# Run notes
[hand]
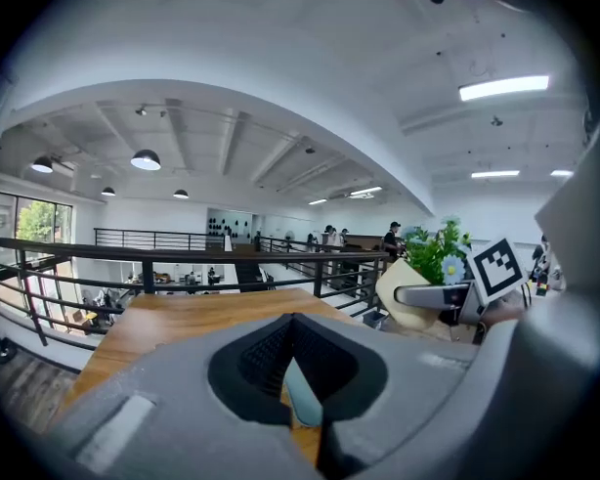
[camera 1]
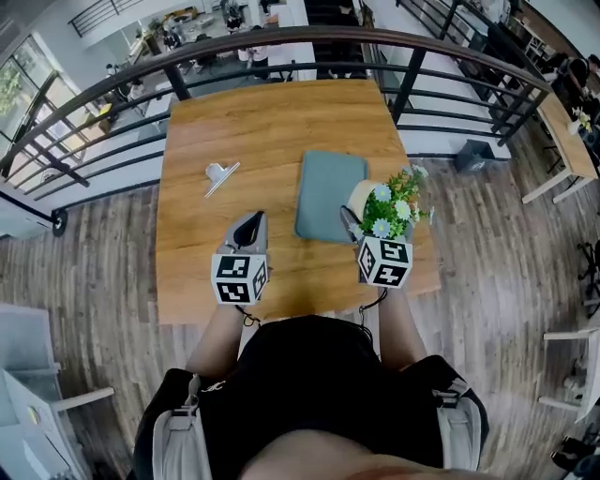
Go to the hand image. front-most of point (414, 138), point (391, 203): Point (414, 138).
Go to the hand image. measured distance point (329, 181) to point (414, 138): 12.1 ft.
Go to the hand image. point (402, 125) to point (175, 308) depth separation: 5.8 ft.
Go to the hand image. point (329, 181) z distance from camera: 19.6 ft.
